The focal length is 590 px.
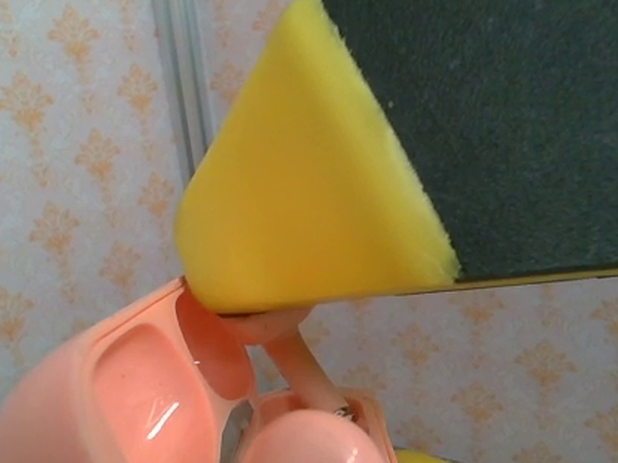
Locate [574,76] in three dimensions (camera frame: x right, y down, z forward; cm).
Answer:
(2.6, -1.5, 5.7)

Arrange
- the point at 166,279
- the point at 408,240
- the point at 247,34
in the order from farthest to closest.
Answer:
1. the point at 166,279
2. the point at 247,34
3. the point at 408,240

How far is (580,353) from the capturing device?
0.58 m

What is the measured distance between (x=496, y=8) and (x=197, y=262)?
0.05 m

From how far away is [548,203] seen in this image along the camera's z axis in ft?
0.19

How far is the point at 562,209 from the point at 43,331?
0.60 meters

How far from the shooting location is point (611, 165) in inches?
2.22

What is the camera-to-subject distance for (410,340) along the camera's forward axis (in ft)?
2.21

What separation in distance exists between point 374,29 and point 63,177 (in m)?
0.59

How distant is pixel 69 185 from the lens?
1.955 ft

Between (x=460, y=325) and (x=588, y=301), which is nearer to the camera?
(x=588, y=301)

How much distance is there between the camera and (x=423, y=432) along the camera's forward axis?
2.289 ft

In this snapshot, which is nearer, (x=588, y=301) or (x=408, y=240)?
(x=408, y=240)

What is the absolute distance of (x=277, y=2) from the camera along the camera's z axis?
2.095 ft

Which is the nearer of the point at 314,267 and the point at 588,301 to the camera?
the point at 314,267

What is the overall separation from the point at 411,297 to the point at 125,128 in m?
0.37

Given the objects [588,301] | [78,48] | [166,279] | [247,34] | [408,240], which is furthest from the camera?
[166,279]

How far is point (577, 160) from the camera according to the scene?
57 mm

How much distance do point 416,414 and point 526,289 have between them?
21.5 centimetres

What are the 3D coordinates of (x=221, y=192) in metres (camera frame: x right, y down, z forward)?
(-0.011, -0.005, 0.074)

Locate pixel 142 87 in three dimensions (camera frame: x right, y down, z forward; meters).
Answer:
(-0.190, -0.164, 0.674)

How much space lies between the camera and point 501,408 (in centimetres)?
63.9

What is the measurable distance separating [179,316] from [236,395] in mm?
14
